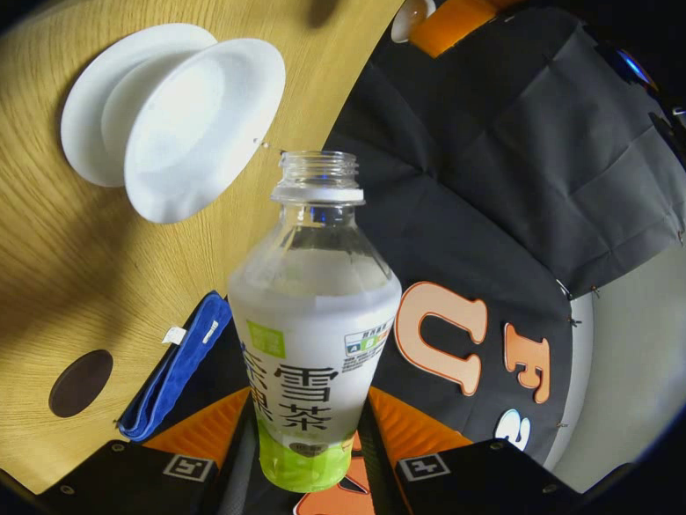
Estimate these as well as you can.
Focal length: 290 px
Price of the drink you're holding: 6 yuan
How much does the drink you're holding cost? 6 yuan
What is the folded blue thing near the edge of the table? A towel or cloth
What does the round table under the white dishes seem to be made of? It seems to be made of wood, or something finished to look like it.
camera distance: point column 531, row 291 less than the bottle at column 311, row 328? No
Could you figure out which of the cloth at column 175, row 368 and point column 401, row 308 is farther away? Point column 401, row 308
If I drew a straight line from the bottle at column 311, row 328 to the cloth at column 175, row 368, how long would it be? 456 millimeters
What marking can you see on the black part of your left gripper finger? There is a white square marker with a symbol in it.
Compute the depth of the dark round coaster at column 81, row 383 in camera coordinates. 148 millimeters
